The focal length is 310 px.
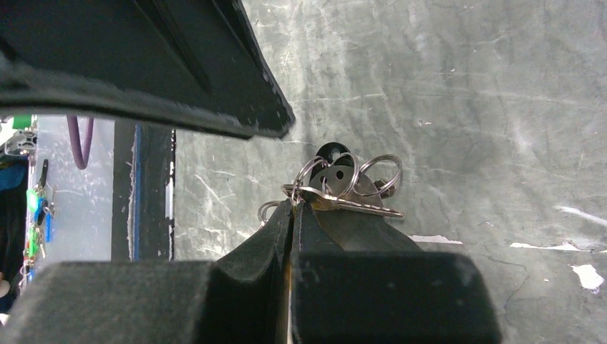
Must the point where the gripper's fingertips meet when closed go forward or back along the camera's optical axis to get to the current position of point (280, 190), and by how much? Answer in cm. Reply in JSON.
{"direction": "forward", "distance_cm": 3.3}

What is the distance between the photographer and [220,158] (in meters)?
0.221

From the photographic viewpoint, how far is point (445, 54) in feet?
0.421

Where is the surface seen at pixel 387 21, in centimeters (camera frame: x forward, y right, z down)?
(14.6, 3.7, -7.0)

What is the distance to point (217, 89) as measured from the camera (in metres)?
0.102

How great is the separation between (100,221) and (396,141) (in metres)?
0.351

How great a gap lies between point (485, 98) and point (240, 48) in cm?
9.3

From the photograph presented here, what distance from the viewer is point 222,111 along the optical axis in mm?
103

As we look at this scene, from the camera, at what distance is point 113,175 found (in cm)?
32.9

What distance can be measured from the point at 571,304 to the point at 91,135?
46.2 cm

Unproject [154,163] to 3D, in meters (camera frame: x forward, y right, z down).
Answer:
(0.280, -0.140, -0.007)

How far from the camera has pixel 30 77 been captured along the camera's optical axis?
0.227 feet

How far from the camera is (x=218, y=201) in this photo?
21.9cm

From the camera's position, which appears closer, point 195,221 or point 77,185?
point 195,221

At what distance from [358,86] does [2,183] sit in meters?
0.998

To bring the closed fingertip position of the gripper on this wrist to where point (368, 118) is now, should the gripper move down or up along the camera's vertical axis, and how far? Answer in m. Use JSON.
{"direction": "up", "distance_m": 0.044}

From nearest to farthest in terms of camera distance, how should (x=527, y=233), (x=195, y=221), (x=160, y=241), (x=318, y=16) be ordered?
(x=527, y=233) → (x=318, y=16) → (x=195, y=221) → (x=160, y=241)

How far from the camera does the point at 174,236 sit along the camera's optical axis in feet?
0.834

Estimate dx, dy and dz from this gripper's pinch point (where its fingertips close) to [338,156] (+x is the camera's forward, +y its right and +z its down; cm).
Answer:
(0.1, 2.0, -2.5)

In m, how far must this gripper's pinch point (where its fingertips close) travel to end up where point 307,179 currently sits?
0.017

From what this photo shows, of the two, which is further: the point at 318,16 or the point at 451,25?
the point at 318,16

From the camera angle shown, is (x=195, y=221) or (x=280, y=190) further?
(x=195, y=221)

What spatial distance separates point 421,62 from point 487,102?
0.107ft

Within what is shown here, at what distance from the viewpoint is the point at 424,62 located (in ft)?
0.439

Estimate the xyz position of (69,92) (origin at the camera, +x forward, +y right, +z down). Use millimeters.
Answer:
(75, -59, -19)

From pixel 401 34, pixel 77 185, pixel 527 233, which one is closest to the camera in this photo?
pixel 527 233

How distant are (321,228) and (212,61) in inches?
2.58
